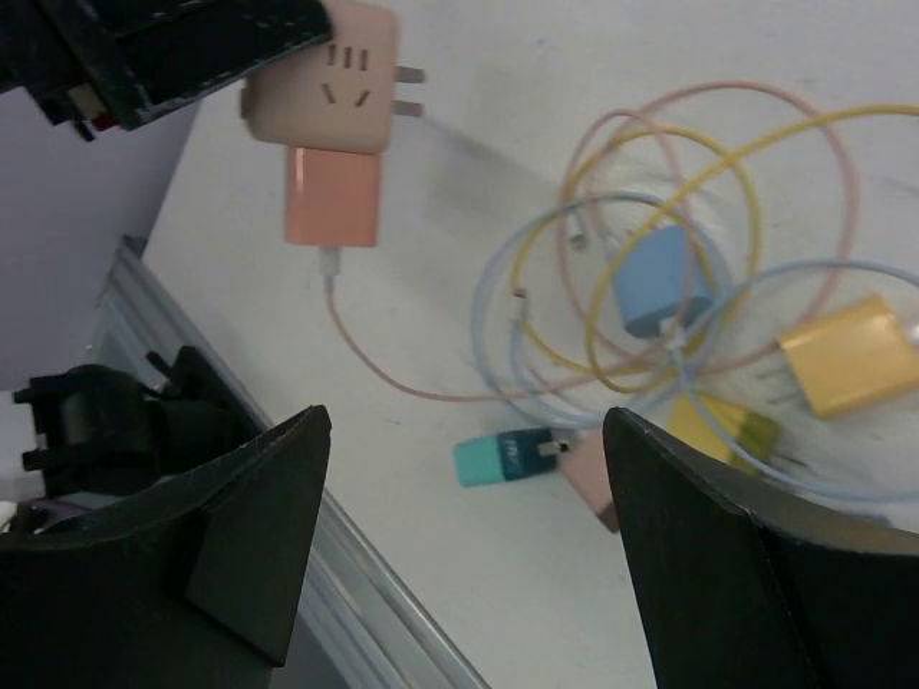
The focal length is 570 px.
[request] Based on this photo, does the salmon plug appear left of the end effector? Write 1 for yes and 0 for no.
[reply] 1
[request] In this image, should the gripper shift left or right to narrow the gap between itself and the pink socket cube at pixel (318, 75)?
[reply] left
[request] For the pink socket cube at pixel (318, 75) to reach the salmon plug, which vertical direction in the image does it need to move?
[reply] down
